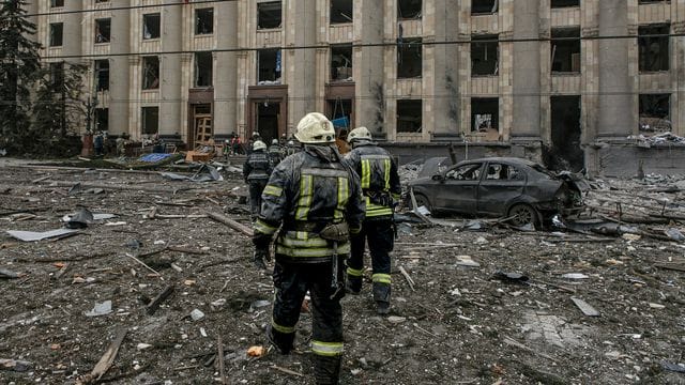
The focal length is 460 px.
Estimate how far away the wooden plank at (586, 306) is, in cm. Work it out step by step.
Endpoints: (571, 296), (595, 316)
Actual span ≈ 35.1 cm
Span in pixels = √((595 - 571)² + (316 - 296)²) = 31 px
Depth = focal length · actual span / span in pixels = 460 · 35.1 / 31 = 520.8 cm
